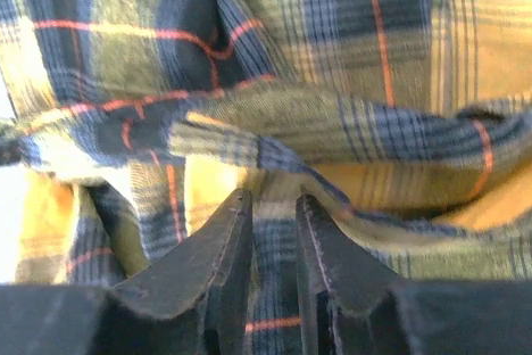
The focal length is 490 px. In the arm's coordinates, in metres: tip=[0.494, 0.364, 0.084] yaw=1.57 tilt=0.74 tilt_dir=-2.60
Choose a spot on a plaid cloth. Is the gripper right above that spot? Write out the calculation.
Plaid cloth: at (406, 40)
Going straight down, the gripper lands at: (278, 196)
Offset right in the image ≈ 0.028 m
Offset up in the image ≈ 0.047 m
Image right, in the arm's axes = (cos(yaw), sin(yaw)) = (cos(1.57), sin(1.57)) = (0.001, 1.000)
Image up, in the arm's axes = (-sin(yaw), cos(yaw)) = (-1.000, 0.001)
Move = offset right * image right + offset up * image up = 0.028 * (0.001, 1.000) + 0.047 * (-1.000, 0.001) = (-0.047, 0.028) m
Goal = tip + move = (0.494, 0.364) + (-0.047, 0.028) = (0.447, 0.392) m
Distance to move = sqrt((-0.047)^2 + 0.028^2) = 0.055 m
Lined up (within 0.02 m)? 0.055 >= 0.02, so no
